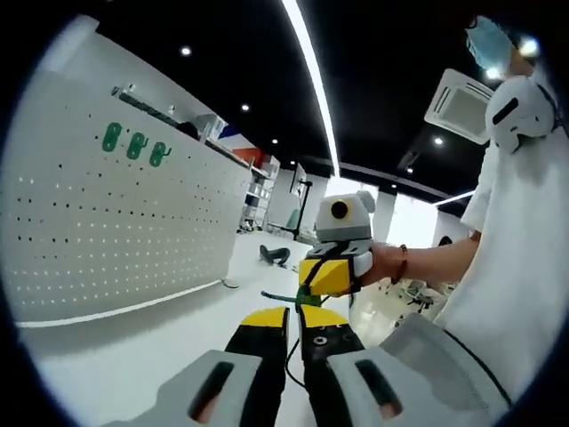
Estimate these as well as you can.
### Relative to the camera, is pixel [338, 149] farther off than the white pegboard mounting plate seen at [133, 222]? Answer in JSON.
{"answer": true}

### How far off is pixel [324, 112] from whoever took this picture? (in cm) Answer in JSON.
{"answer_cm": 238.7}

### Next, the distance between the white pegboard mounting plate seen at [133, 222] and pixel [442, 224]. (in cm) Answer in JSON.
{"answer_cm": 672.2}

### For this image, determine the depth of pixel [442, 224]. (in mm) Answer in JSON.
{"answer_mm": 4534}

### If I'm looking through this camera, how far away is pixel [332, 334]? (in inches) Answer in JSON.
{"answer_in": 2.8}

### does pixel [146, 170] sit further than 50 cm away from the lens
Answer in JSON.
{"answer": false}

